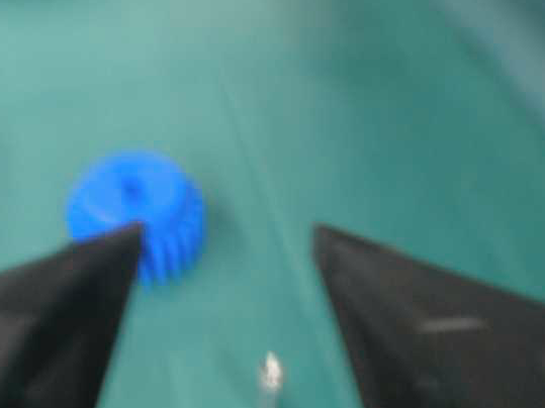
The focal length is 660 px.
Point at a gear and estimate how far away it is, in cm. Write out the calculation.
Position in the image: (135, 210)
Edge pixels: (83, 174), (201, 250)
Apparent size = √((201 - 83)² + (250 - 174)²) = 140 px
Physical size ≈ 8.1 cm
Depth = focal length × physical size / apparent size = 660 × 8.1 / 140 = 38.2 cm
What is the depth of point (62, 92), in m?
0.495
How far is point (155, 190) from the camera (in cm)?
36.6
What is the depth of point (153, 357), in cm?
34.4
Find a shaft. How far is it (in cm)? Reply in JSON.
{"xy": [270, 372], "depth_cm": 31.4}
